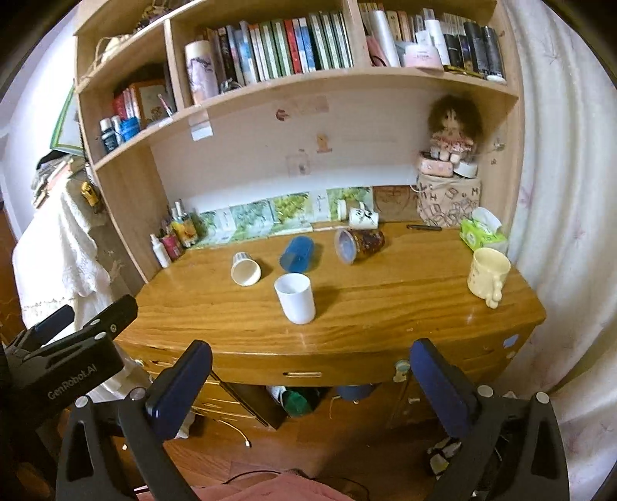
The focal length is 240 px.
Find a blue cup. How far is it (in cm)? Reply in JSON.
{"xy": [297, 253], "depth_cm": 56.9}
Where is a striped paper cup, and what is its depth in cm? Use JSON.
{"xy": [246, 269], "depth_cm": 58.6}
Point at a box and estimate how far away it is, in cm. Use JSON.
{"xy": [436, 167], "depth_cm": 58.5}
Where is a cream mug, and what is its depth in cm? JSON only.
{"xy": [487, 276], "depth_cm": 38.4}
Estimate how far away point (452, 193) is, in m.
0.591
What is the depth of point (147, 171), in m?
0.674
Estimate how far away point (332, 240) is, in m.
0.706
